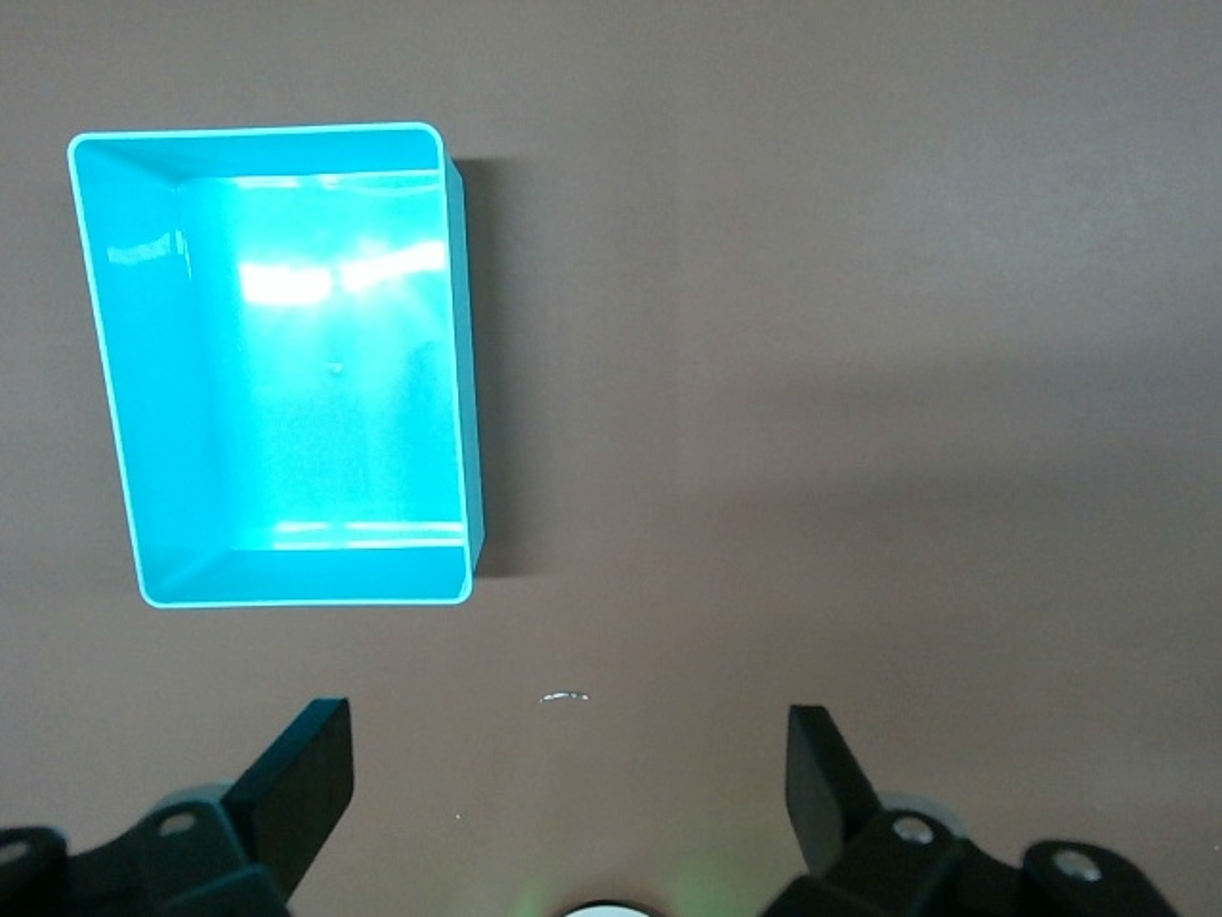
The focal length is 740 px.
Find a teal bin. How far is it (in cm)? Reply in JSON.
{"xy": [463, 344], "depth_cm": 53.3}
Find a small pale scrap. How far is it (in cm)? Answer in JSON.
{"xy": [560, 696], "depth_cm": 65.0}
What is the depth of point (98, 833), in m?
0.683
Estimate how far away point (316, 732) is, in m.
0.134
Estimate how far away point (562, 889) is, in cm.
69.2
